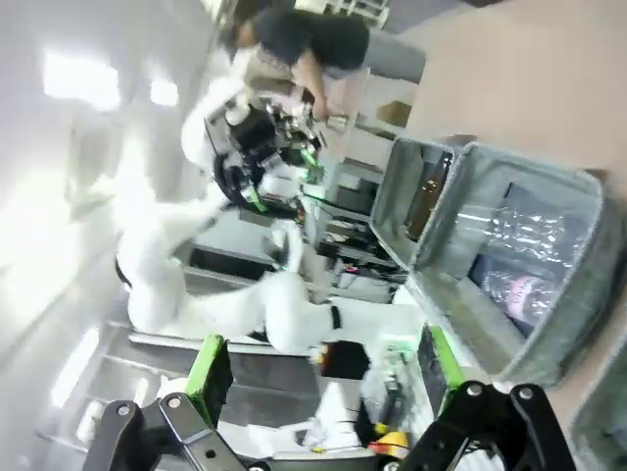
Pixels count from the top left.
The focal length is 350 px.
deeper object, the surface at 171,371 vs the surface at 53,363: the surface at 171,371
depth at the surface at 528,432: 7.2 centimeters
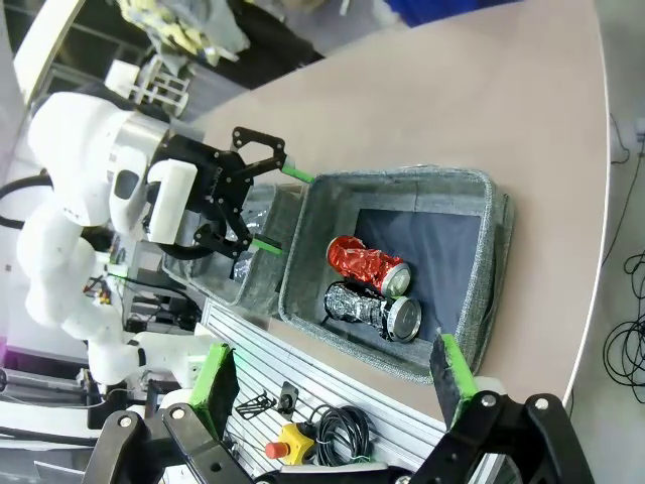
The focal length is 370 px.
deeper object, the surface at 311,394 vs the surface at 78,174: the surface at 311,394
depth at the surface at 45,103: 30.8 centimeters
